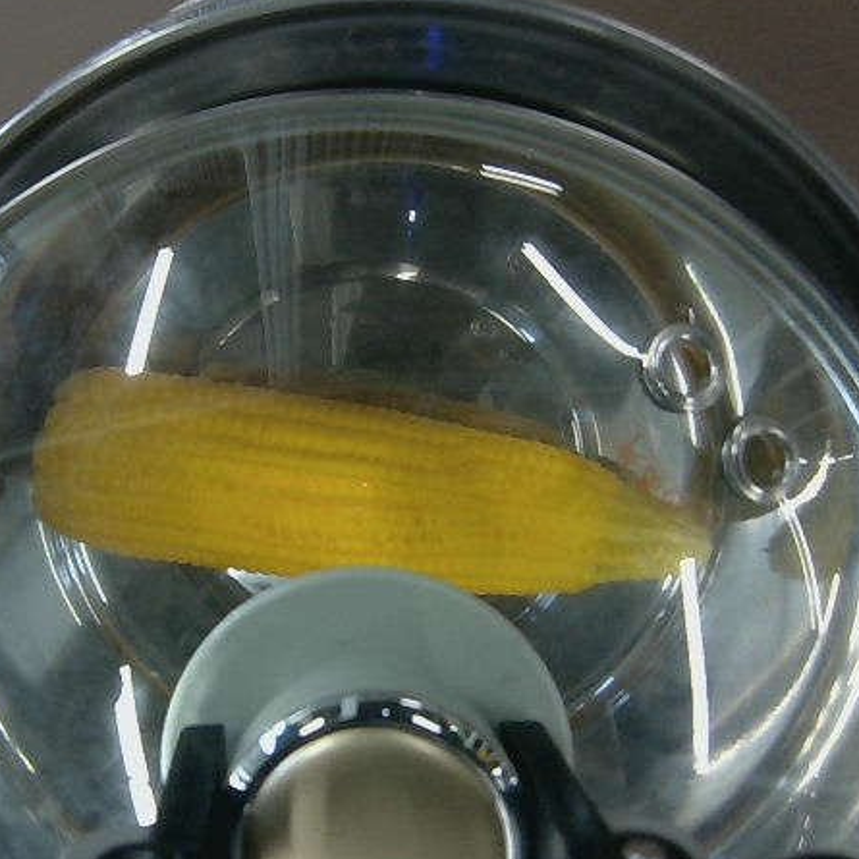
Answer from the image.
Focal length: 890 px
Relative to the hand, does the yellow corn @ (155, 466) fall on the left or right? Confirmed: left.
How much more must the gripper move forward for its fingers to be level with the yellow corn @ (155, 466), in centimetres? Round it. Still 7 cm.
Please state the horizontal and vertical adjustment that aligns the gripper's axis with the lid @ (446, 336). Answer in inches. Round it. Move 1 in to the right and 3 in up.
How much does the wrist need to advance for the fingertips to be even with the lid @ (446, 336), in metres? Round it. 0.08 m in the pointing direction.
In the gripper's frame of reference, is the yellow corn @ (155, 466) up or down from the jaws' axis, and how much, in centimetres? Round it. The gripper should go 5 cm up.
